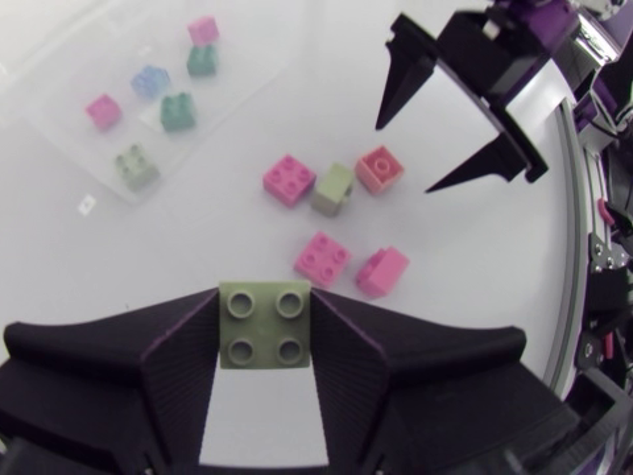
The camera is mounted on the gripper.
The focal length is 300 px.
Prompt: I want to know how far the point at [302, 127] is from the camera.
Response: It's roughly 27.4 centimeters from the lens.

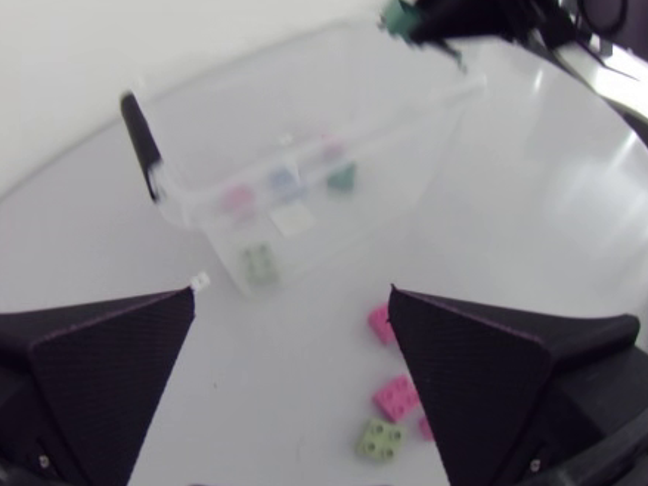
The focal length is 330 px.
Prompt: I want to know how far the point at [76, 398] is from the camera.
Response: It's roughly 4.5 centimeters from the lens.

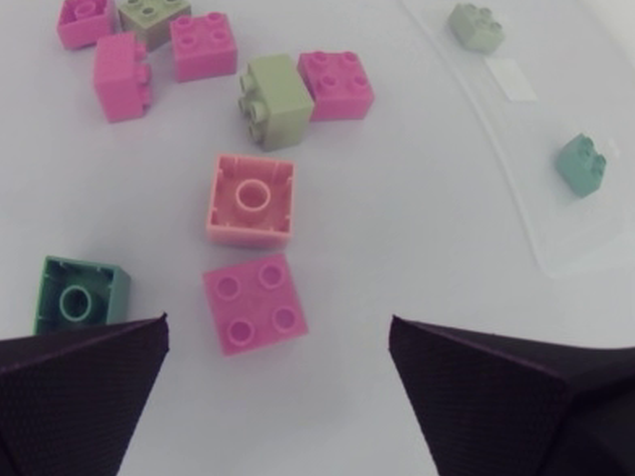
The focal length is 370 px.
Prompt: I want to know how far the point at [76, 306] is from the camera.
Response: It's roughly 11.5 centimeters from the lens.

